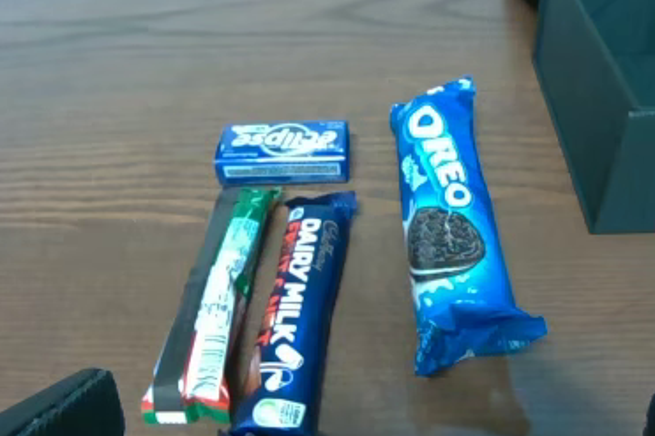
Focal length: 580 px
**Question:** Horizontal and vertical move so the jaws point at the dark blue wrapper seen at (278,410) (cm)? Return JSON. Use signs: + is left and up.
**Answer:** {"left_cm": 4, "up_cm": -10}

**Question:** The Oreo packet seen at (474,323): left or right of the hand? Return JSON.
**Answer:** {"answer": "right"}

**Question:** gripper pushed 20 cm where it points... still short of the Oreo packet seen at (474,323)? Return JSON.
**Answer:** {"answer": false}

